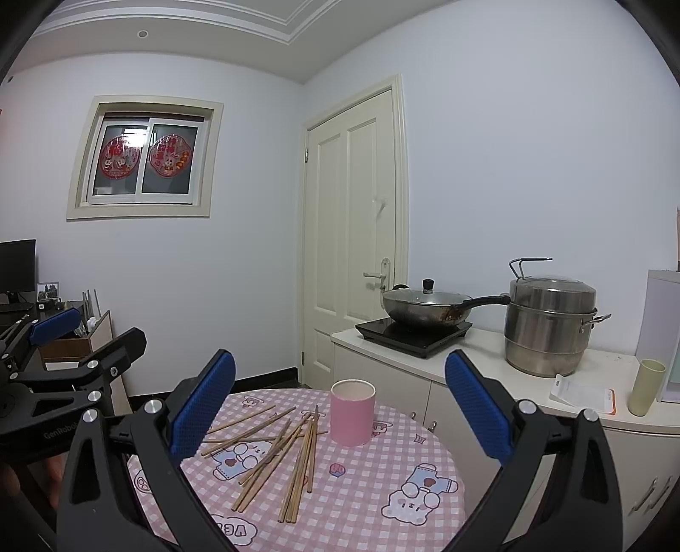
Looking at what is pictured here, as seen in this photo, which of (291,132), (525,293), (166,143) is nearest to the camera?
(525,293)

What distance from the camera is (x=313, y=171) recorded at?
1.79 metres

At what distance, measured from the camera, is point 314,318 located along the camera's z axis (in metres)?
1.86

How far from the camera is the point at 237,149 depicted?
161.8 centimetres

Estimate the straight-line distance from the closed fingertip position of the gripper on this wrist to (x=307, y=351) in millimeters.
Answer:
1915

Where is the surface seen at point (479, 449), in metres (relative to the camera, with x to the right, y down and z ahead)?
(0.335, 0.410, 0.461)

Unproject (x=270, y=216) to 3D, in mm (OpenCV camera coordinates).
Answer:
(-499, -442, 1834)

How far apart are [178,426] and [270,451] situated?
412mm

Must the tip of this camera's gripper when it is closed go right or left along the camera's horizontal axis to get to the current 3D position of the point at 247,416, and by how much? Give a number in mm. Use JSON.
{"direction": "left", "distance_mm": 200}

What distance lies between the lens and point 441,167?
3.419 feet

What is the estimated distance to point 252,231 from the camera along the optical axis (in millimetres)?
1760

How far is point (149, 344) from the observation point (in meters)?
1.34

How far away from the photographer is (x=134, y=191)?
1.27 meters

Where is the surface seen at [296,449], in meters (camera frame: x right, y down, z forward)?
(-0.078, 0.313, 0.399)

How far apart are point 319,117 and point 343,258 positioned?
1094 millimetres

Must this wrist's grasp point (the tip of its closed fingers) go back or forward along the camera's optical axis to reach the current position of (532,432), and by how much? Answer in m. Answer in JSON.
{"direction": "back", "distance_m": 0.076}

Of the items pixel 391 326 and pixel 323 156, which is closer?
pixel 391 326

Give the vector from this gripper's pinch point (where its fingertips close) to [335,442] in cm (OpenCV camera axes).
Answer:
(-0.7, 27.5, 29.8)

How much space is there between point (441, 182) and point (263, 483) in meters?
1.20

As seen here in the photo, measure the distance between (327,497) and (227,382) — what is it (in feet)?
1.10

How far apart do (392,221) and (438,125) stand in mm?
540

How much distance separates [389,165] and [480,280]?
2.417 ft

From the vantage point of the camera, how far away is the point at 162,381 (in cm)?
138.7

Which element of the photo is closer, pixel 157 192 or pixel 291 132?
pixel 157 192

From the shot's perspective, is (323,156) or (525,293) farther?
(323,156)

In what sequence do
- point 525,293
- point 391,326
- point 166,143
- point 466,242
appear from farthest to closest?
point 166,143 → point 466,242 → point 391,326 → point 525,293

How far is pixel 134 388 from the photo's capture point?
124.4cm
